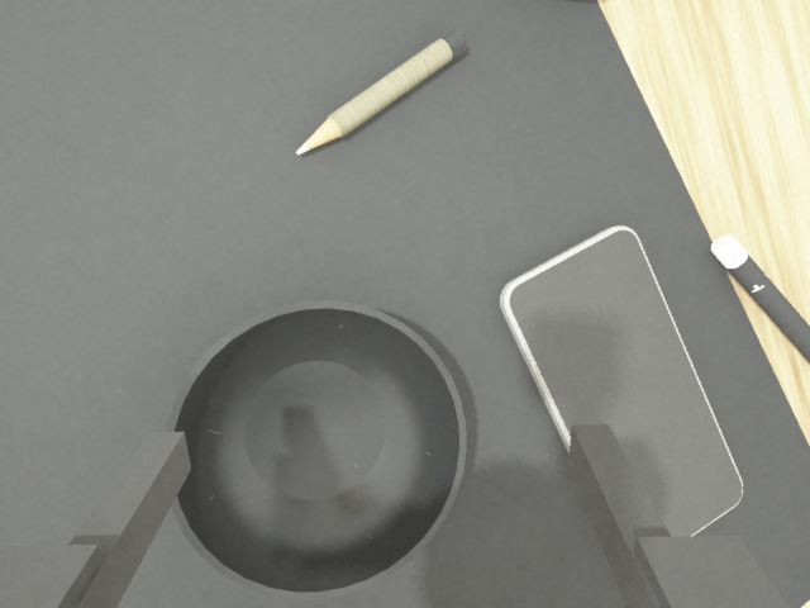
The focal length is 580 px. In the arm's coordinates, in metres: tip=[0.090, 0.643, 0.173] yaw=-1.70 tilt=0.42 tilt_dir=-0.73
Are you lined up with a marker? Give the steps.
Marker: pixel (763, 291)
Spot straight below the gripper: (336, 383)
Gap right in the image ≈ 0.217 m
Gap up in the image ≈ 0.034 m
Image right, in the arm's axes = (cos(yaw), sin(yaw)) = (cos(-1.70), sin(-1.70)) = (-0.129, -0.992)
Image up, in the arm's axes = (-sin(yaw), cos(yaw)) = (0.992, -0.129)
Move = gap right · image right + gap up · image up = 0.217 · (-0.129, -0.992) + 0.034 · (0.992, -0.129) = (0.006, -0.220) m
Goal = tip + move = (0.090, 0.643) + (0.006, -0.220) = (0.096, 0.423) m
Distance to move = √(0.006² + (-0.220)²) = 0.220 m
Lined up (within 0.02 m)? 0.220 ≥ 0.02, so no
